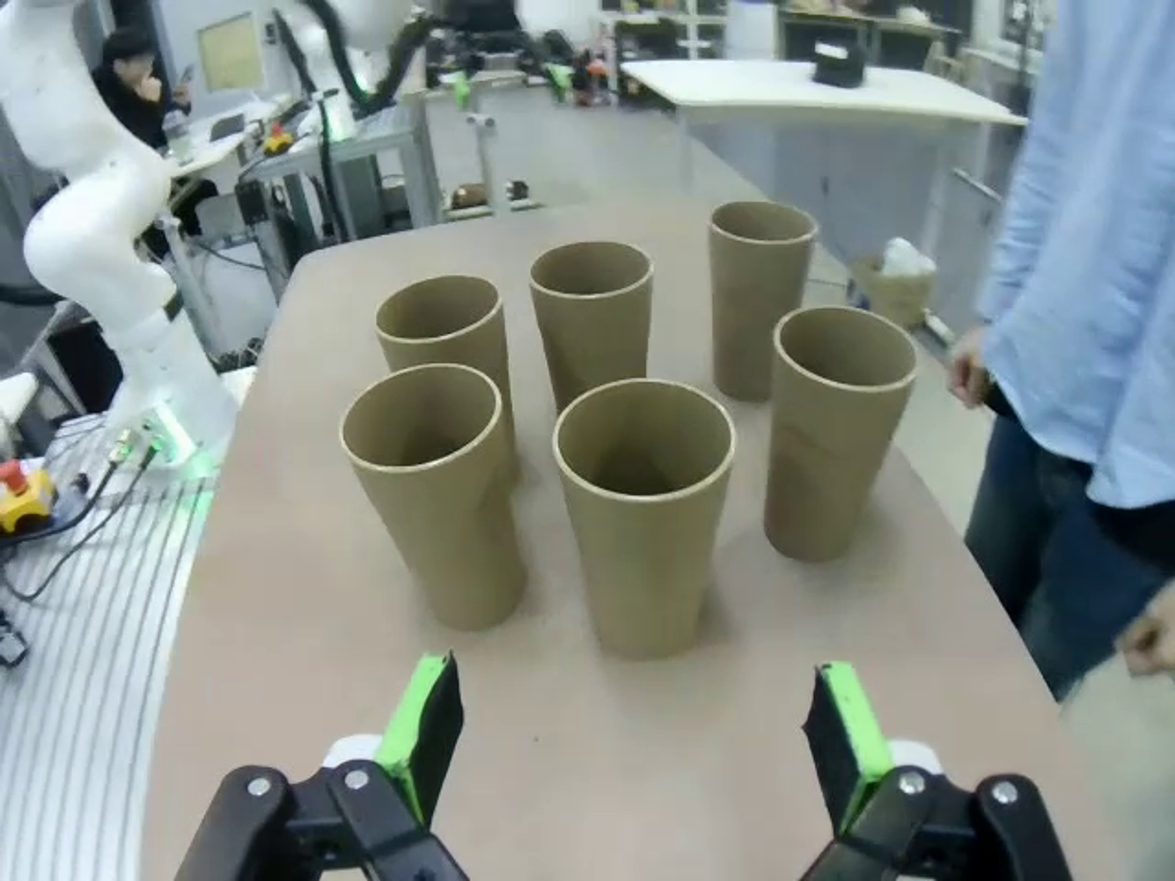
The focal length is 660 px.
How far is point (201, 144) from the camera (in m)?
2.093
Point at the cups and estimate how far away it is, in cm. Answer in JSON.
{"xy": [643, 516], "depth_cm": 28.5}
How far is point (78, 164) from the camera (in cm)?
51.2
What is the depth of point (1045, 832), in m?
0.066
